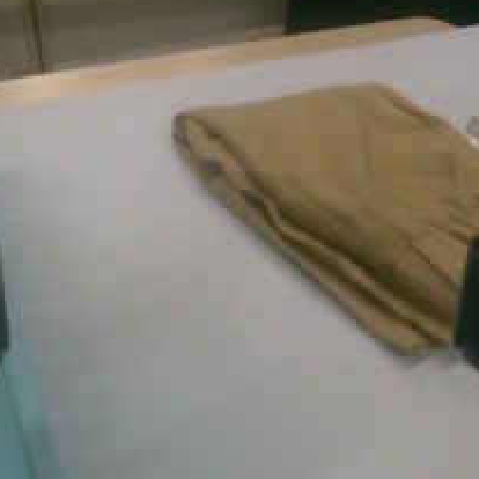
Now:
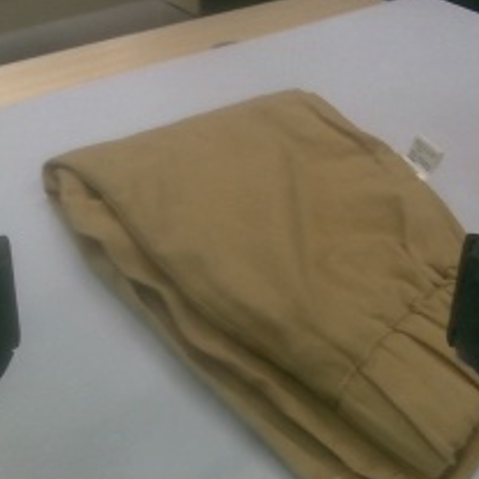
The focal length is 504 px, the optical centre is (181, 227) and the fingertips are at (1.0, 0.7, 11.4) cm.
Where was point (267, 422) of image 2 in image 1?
[337, 285]
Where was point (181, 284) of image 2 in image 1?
[277, 195]
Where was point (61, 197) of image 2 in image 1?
[187, 138]
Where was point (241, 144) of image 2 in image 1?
[327, 113]
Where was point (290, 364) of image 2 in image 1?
[356, 245]
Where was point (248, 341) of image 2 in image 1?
[325, 232]
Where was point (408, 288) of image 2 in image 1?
[454, 209]
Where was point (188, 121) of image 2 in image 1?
[285, 97]
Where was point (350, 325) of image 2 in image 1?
[406, 219]
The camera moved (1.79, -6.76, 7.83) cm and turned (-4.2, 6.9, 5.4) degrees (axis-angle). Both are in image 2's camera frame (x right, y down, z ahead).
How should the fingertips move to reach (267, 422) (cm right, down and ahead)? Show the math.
Same point in image 1: (337, 285)
Lens distortion: small
Corrected for the turn = (337, 285) rotated by (4.2, -6.9, -5.4) degrees = (275, 235)
Shift in y = 235 − 422 = -187 px
Pixels from centre = 235 − 227 = 8 px
Depth = (focal length × move down − pixels from centre × move ahead) ÷ shift = (504 × (-6.76) − 8 × 7.83) ÷ (-187) = (-3407.04 − 62.64) ÷ (-187) = -3469.68 ÷ (-187) = 18.6 cm
Right of the camera = (x − centre x) × depth ÷ focal length = (267 − 181) × 18.6 ÷ 504 = 3.2 cm
Down from the camera = (y − centre y) × depth ÷ focal length = (422 − 227) × 18.6 ÷ 504 = 7.2 cm
From the fingertips = (right, down, depth) − fingertips = (3.2, 7.2, 18.6) − (1.0, 0.7, 11.4) = (2.2, 6.5, 7.2) cm
Would closing now pinch that exact spot? no
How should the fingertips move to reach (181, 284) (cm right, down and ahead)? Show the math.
Same point in image 1: (277, 195)
Lens distortion: small
Corrected for the turn = (277, 195) rotated by (4.2, -6.9, -5.4) degrees = (211, 152)
Shift in y = 152 − 284 = -132 px
Pixels from centre = 152 − 227 = -75 px
Depth = (focal length × move down − pixels from centre × move ahead) ÷ shift = (504 × (-6.76) − (-75) × 7.83) ÷ (-132) = (-3407.04 − (-587.25)) ÷ (-132) = -2819.79 ÷ (-132) = 21.4 cm
Right of the camera = (x − centre x) × depth ÷ focal length = (181 − 181) × 21.4 ÷ 504 = 0.0 cm
Down from the camera = (y − centre y) × depth ÷ focal length = (284 − 227) × 21.4 ÷ 504 = 2.4 cm
From the fingertips = (right, down, depth) − fingertips = (0.0, 2.4, 21.4) − (1.0, 0.7, 11.4) = (-1.0, 1.7, 10.0) cm
Would closing now pinch that exact spot? no
